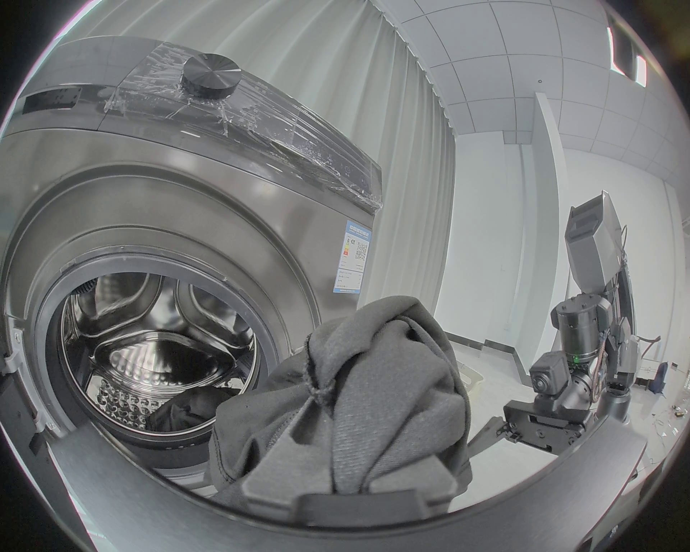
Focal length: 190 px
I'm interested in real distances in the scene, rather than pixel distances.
The distance of the point at <221, 154> from the point at <503, 304> is about 8.9 feet.
The point at <221, 154> has a depth from the camera of 0.4 feet.
The camera sees the point at <429, 116> at a depth of 4.6 feet.
The depth of the point at <483, 149> is 6.4 feet.
Along the optical axis, the point at <503, 304> lies beyond the point at <417, 231> by 1.3 feet.
